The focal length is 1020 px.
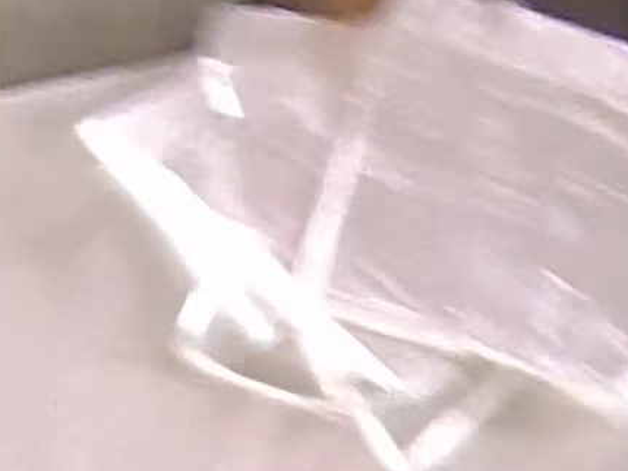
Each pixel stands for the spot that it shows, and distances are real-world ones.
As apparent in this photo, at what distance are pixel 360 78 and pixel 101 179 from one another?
22.6 cm

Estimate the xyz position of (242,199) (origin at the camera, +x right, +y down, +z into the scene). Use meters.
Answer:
(-0.052, -0.026, 0.737)

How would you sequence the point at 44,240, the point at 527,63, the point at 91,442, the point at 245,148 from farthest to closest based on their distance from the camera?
1. the point at 527,63
2. the point at 245,148
3. the point at 44,240
4. the point at 91,442

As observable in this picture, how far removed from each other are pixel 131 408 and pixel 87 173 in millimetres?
183

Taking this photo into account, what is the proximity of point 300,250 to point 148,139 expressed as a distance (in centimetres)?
15.0

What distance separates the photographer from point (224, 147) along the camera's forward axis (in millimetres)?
769

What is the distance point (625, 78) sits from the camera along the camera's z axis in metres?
0.883

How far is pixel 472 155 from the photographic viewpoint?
0.786m

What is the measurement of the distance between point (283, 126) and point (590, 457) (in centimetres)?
32.9

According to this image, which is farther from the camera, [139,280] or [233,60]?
[233,60]

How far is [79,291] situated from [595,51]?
501 mm

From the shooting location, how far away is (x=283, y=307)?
27.47 inches

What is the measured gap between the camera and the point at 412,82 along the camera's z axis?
0.818m

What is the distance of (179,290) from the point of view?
0.695 meters

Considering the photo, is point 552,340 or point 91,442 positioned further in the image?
point 552,340

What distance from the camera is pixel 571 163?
79.7cm

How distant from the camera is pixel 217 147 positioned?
0.768 meters

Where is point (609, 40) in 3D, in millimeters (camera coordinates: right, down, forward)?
(264, -175, 920)

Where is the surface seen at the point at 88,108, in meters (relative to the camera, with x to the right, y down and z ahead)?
(-0.174, -0.097, 0.786)

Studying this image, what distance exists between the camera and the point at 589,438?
67.5cm

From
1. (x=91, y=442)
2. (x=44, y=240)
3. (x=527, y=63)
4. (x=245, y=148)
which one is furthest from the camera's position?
(x=527, y=63)

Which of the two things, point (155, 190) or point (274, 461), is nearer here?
point (274, 461)

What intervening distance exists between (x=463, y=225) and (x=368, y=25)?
8.76 inches
